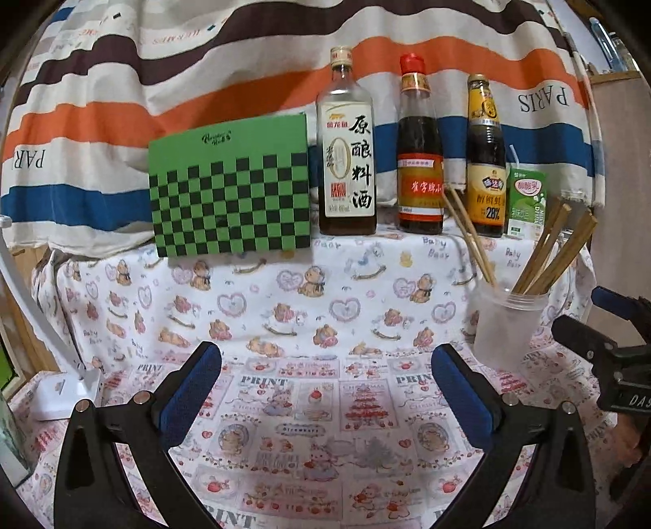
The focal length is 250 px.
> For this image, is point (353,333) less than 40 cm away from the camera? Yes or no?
yes
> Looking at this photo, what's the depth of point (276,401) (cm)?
I'd estimate 22.4 cm.
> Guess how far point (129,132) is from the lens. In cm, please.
Close to 22.3 cm.
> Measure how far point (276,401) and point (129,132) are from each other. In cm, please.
Roughly 38.8 cm.
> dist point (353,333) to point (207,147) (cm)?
My estimate is 26.2 cm.
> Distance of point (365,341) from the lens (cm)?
I'd estimate 30.0 cm.
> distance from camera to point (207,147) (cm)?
Approximately 19.9 cm.
